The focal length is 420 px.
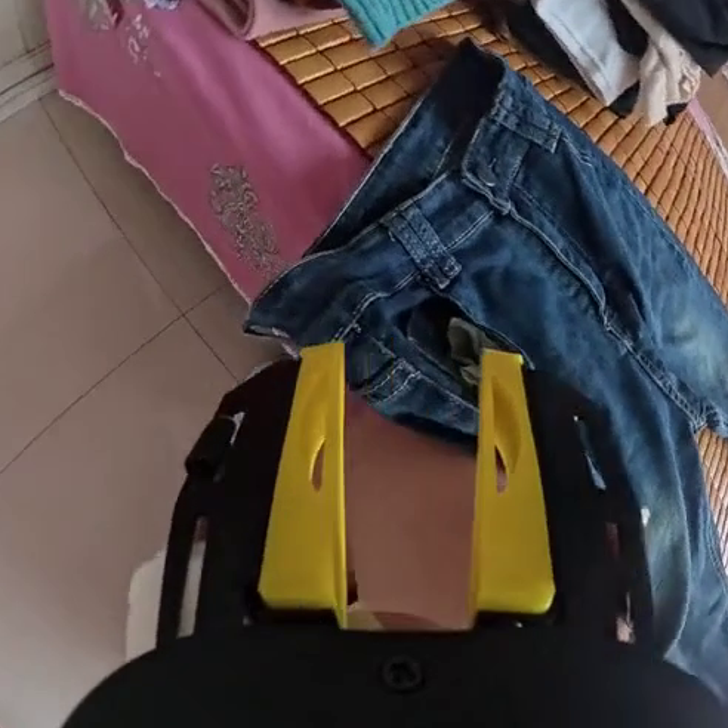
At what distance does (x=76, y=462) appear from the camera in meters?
0.750

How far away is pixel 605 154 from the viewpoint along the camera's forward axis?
48.5 centimetres

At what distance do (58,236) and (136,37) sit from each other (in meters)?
0.615

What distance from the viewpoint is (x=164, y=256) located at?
0.881 m

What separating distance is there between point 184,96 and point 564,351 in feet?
1.581

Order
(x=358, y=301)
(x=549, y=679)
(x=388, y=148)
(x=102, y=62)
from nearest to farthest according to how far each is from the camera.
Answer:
(x=549, y=679) < (x=358, y=301) < (x=388, y=148) < (x=102, y=62)

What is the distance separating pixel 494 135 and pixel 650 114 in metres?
0.326

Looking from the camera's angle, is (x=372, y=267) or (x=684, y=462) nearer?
(x=372, y=267)

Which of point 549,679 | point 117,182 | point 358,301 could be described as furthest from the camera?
point 117,182

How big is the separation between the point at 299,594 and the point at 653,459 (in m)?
0.473

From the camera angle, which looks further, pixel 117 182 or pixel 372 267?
pixel 117 182

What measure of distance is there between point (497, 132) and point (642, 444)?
1.204 feet

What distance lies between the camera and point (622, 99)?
504 millimetres

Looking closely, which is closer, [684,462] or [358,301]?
[358,301]

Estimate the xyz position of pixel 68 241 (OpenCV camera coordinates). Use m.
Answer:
(-0.680, -0.263, 0.803)

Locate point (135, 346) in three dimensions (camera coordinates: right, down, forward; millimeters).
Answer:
(-493, -32, 835)

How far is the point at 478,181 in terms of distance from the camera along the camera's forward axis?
34.9 centimetres

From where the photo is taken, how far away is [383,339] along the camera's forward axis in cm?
24.1

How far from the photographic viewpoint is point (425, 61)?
39.9cm

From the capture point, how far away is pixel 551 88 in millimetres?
486

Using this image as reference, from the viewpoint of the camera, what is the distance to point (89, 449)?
2.510 ft

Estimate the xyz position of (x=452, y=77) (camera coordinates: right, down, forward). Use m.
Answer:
(0.088, -0.314, 0.386)

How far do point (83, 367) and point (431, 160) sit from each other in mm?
812
